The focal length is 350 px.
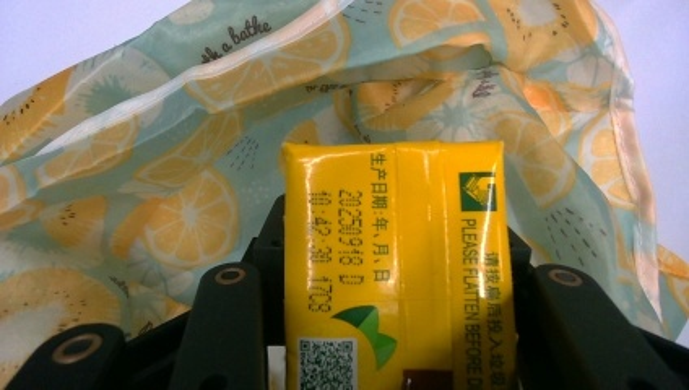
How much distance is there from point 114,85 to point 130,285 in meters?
0.08

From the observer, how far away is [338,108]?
16.6cm

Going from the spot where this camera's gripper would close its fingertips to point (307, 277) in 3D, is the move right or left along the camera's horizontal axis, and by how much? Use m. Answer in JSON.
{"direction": "left", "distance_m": 0.017}

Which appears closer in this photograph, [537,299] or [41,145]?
[537,299]

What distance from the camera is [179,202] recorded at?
6.51 inches

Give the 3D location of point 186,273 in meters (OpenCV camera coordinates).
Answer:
(-0.073, 0.036, 0.163)

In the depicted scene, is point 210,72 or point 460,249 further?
point 210,72

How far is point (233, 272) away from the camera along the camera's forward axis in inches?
2.89

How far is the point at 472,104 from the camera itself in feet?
0.40

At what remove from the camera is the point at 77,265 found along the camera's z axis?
5.17 inches

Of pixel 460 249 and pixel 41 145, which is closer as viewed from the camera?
pixel 460 249

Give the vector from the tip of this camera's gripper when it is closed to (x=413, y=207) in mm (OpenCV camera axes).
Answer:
(4, -5, -45)

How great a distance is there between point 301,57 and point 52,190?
0.285 feet

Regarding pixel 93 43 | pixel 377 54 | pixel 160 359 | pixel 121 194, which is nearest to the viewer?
pixel 160 359

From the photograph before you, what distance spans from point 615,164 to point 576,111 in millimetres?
26

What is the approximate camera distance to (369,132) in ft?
0.48

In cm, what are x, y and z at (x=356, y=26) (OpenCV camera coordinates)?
(0.4, -5.2, 10.8)

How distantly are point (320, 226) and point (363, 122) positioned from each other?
0.291ft

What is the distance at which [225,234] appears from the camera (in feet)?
0.54

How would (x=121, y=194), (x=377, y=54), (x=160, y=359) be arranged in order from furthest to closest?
(x=121, y=194) > (x=377, y=54) > (x=160, y=359)

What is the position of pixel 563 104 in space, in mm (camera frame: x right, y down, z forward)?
(91, -38, 146)

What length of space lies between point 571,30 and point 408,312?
0.13 metres

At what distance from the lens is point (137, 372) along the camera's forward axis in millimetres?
63

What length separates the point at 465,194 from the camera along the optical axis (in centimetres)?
7.0

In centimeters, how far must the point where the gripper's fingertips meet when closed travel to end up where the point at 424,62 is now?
5.6

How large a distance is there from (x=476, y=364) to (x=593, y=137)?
12.0cm

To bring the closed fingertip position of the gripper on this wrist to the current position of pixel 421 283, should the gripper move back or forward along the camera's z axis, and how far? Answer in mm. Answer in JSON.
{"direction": "back", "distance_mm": 46}
